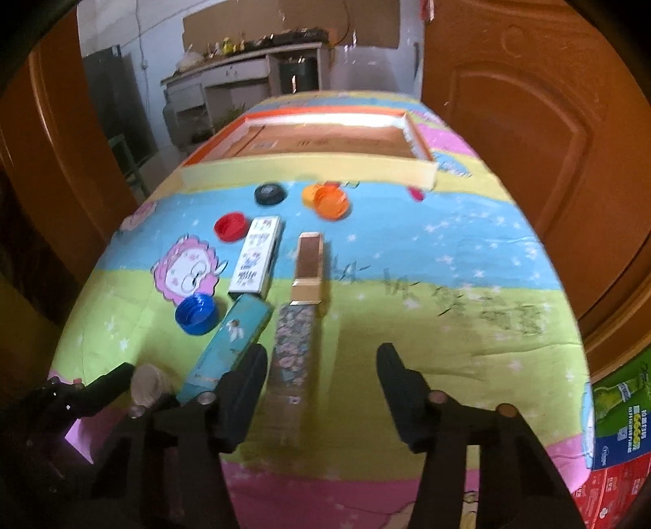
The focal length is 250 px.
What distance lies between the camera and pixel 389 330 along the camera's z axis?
0.150m

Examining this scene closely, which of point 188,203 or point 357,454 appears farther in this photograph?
point 188,203

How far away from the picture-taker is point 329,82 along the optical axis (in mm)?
1412

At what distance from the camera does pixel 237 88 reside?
4.695ft

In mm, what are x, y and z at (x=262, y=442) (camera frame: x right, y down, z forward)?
(-33, 85, 113)

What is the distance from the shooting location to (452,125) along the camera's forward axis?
595mm

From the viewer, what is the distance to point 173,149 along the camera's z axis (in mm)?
1990

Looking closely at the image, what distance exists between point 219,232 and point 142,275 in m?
0.088

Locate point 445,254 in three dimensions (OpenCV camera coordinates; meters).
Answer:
(0.098, -0.024, 0.184)

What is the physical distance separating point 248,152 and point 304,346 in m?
0.309

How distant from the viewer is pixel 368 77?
56.53 inches

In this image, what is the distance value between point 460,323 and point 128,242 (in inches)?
13.20

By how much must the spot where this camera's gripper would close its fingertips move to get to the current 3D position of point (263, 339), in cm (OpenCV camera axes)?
(-3.9, -0.2, 2.1)

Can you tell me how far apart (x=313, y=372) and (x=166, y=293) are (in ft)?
0.452

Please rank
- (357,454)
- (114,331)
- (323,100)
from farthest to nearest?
(323,100) > (114,331) > (357,454)

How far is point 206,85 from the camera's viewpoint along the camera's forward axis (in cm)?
118.2

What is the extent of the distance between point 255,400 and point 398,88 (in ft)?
7.226

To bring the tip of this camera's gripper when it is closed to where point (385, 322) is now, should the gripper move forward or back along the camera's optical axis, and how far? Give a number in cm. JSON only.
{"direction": "forward", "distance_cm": 2.3}

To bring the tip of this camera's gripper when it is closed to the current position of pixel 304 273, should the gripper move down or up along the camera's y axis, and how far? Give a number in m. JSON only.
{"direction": "up", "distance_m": 0.043}

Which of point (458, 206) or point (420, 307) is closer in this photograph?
point (420, 307)

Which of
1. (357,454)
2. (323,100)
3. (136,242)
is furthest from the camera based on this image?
(323,100)

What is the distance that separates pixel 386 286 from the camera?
0.553 ft

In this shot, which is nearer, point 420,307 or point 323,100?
point 420,307

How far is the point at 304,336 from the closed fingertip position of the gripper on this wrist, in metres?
0.014

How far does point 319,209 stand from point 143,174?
8.094ft

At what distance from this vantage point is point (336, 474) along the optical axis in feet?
0.331

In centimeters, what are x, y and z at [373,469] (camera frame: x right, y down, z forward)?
(2.6, 9.5, 10.1)
